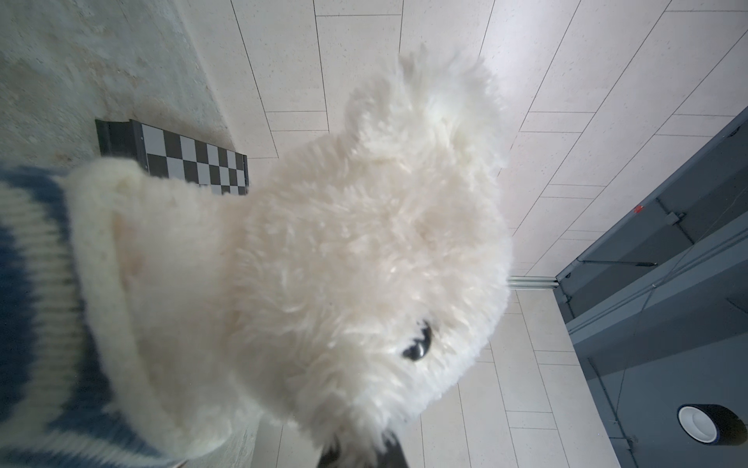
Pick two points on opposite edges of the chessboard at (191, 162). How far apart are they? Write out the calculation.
Real size ≈ 24.2 cm
Edges: (98, 134), (249, 180)
Apparent size = sqrt((249 - 98)^2 + (180 - 134)^2) = 158 px
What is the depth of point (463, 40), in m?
0.414
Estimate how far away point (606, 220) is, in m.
0.684
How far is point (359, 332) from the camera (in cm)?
7.8
